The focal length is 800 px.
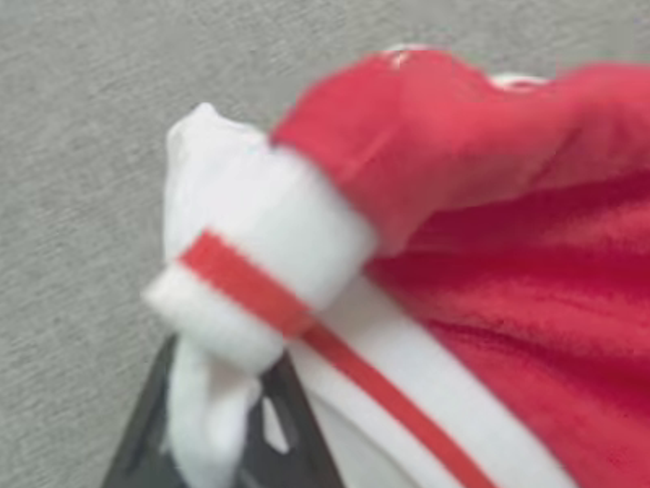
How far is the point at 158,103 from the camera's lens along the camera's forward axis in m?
0.24

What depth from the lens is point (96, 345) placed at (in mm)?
199

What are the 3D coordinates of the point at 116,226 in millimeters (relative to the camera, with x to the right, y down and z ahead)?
(-58, -5, 215)

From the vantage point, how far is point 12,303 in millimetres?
205

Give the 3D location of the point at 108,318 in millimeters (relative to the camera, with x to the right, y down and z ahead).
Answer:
(-57, 19, 203)

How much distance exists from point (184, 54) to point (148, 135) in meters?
0.03

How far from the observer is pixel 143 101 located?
0.24m

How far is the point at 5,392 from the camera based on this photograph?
193 millimetres

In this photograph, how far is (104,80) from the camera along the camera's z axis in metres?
0.24

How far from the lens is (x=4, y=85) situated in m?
0.24

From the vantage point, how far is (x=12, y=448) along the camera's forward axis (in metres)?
0.19

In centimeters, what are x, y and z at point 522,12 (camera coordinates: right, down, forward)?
(5.7, -6.8, 25.3)

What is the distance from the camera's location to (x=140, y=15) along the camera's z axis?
0.26 metres
